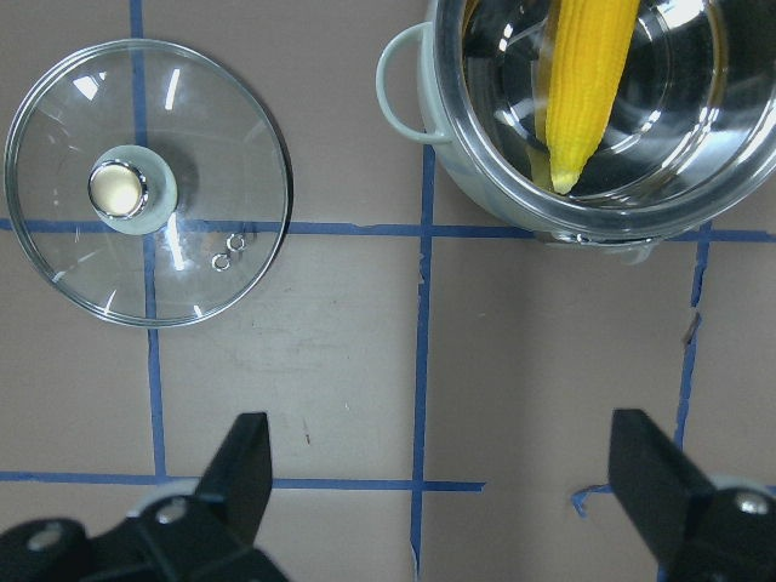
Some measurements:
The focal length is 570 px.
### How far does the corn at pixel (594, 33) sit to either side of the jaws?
110 millimetres to the right to line up with the corn at pixel (594, 33).

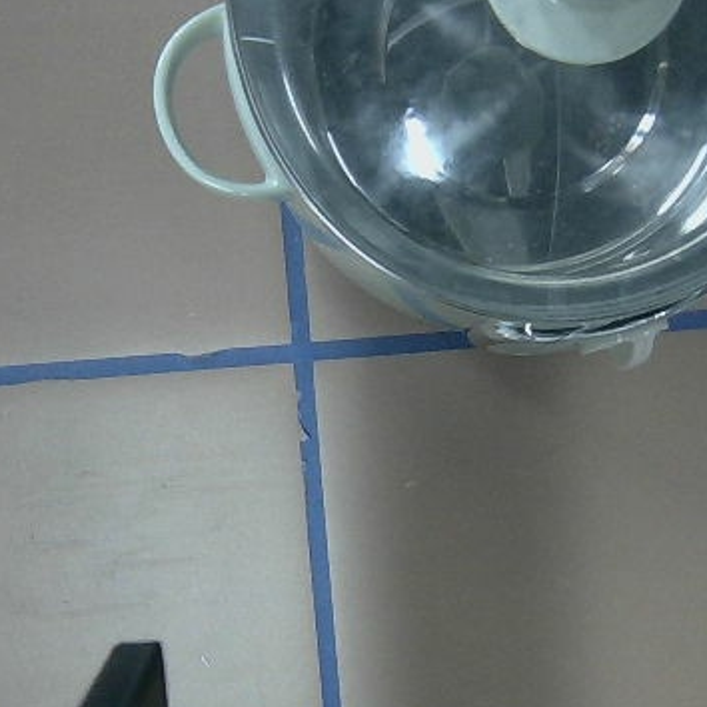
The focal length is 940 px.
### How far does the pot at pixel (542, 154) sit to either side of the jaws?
59 millimetres to the right to line up with the pot at pixel (542, 154).

